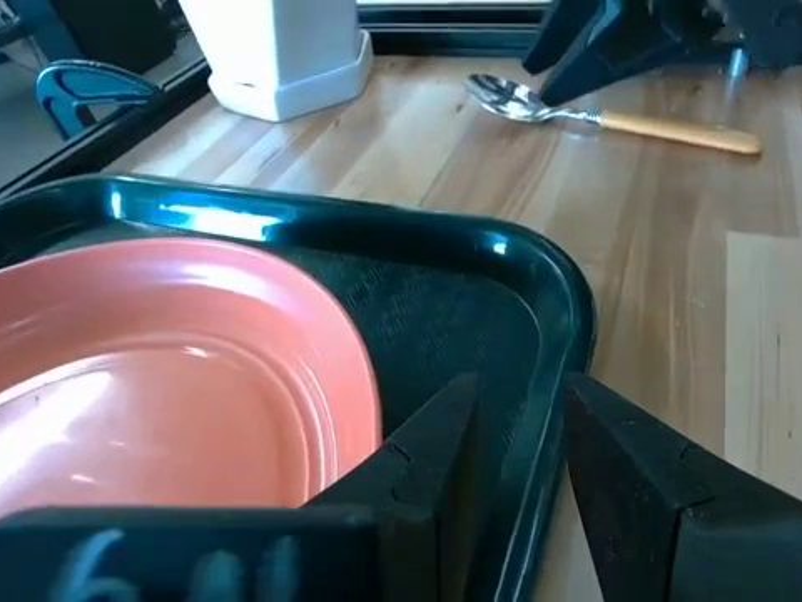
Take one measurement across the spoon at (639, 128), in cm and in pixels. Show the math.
Real span ≈ 18.7 cm
Edge pixels: (469, 90), (756, 154)
Span in the image = √((756 - 469)² + (154 - 90)²) = 294 px
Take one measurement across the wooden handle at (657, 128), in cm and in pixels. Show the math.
Real span ≈ 9.6 cm
Edge pixels: (601, 119), (761, 145)
Span in the image = √((761 - 601)² + (145 - 119)²) = 162 px
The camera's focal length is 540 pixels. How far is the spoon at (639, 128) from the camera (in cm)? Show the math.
Depth = focal length · real span / span in the image = 540 · 18.7 / 294 = 34.3 cm
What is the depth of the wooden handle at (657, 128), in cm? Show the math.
Depth = focal length · real span / span in the image = 540 · 9.6 / 162 = 32.0 cm
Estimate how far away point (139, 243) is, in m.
0.245
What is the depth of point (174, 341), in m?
0.238
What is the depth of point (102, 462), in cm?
19.9
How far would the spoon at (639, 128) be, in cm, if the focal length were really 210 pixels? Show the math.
Depth = focal length · real span / span in the image = 210 · 18.7 / 294 = 13.4 cm
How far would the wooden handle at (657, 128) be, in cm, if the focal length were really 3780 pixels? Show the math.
Depth = focal length · real span / span in the image = 3780 · 9.6 / 162 = 224.0 cm
